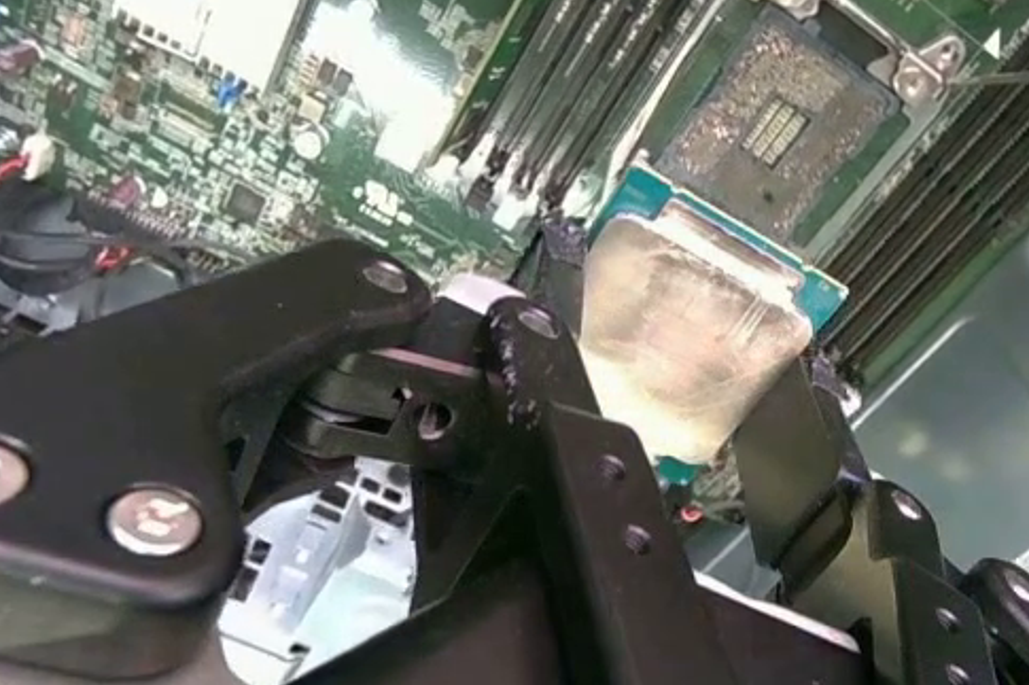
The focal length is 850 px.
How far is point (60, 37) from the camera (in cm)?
24.7
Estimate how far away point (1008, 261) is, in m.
0.28
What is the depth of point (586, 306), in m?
0.14
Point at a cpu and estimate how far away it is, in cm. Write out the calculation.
Location: (679, 334)
Edges: (585, 269), (764, 386)
Apparent size = sqrt((764 - 585)^2 + (386 - 269)^2) = 214 px
Physical size ≈ 3.8 cm
Depth = focal length * physical size / apparent size = 850 * 3.8 / 214 = 15.1 cm
